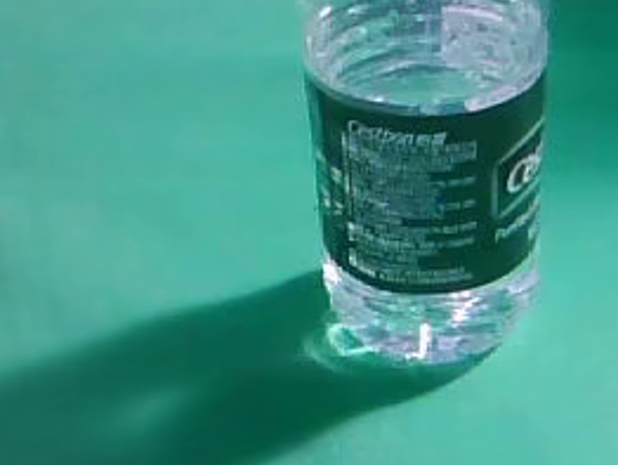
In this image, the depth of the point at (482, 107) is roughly 26.4cm.
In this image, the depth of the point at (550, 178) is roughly 38.3cm.
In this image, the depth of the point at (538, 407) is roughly 30.6cm.
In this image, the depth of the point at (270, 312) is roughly 34.7cm.
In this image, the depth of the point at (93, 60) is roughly 46.6cm.
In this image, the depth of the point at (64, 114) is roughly 43.8cm.
